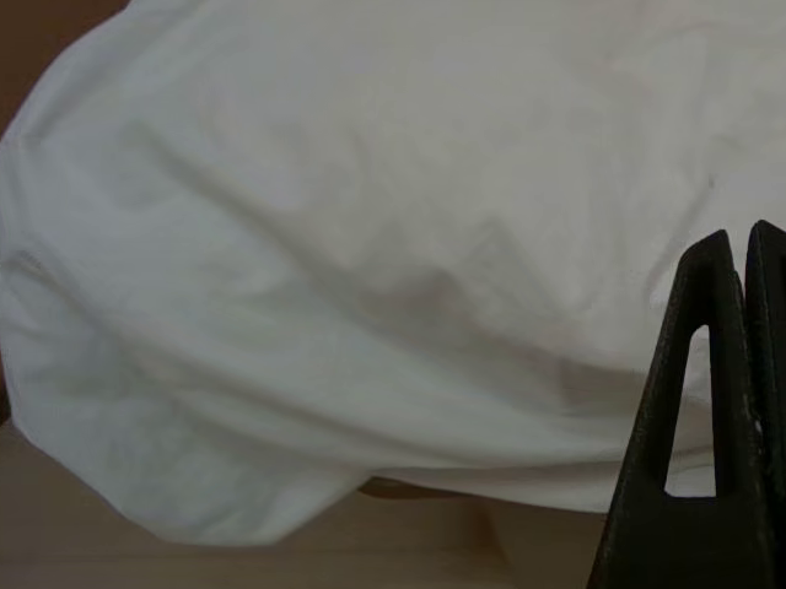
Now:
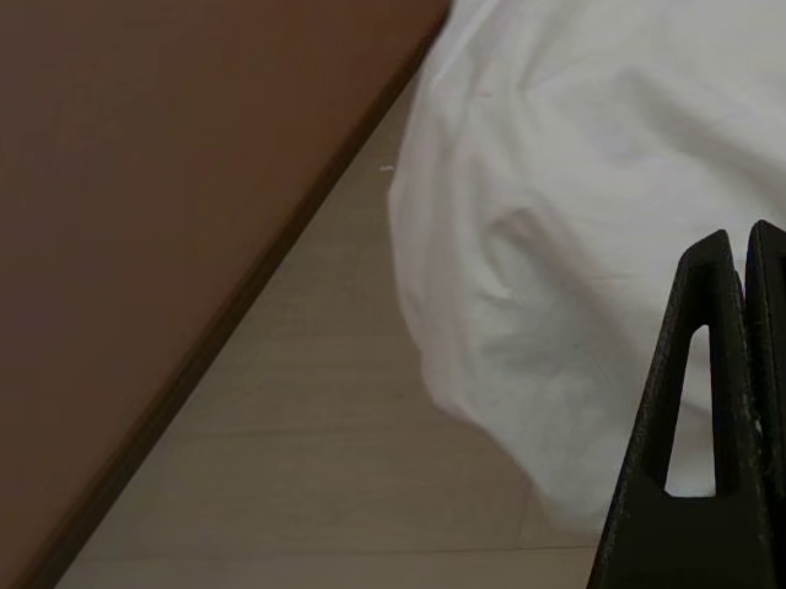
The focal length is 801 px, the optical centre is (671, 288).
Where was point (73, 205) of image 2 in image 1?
out of view
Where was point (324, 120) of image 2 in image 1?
hidden
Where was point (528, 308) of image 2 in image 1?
[63, 339]
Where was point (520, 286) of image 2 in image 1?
[49, 319]
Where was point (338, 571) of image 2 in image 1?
[117, 579]
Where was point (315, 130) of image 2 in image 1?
hidden
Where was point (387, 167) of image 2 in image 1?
hidden
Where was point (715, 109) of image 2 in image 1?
[212, 156]
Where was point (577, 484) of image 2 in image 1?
[158, 500]
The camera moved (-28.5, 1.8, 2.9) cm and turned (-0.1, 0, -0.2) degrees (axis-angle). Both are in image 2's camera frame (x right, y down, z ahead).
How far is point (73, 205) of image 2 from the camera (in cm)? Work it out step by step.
In image 1: out of view, so can't triangulate
Depth by eye ≈ 103.9 cm
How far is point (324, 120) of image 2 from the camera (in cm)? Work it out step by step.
In image 1: hidden, so can't triangulate
Depth by eye ≈ 169.7 cm
